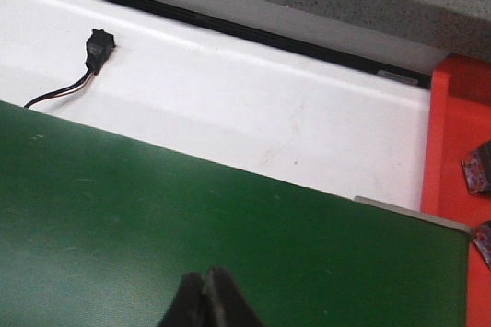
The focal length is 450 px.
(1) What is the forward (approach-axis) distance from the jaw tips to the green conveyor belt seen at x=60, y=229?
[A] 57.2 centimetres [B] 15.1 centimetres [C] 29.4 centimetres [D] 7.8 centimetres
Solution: [B]
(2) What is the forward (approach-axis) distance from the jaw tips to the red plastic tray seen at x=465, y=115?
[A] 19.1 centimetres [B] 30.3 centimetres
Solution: [B]
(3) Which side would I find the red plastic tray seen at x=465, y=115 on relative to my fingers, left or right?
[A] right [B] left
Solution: [A]
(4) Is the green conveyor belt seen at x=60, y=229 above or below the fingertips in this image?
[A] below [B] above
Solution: [B]
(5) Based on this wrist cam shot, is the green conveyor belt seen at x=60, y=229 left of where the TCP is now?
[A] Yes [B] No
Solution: [A]
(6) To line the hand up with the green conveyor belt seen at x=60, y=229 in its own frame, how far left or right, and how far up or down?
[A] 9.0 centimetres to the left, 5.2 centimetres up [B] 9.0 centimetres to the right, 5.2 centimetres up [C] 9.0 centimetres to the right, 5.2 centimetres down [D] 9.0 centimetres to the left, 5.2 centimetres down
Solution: [D]
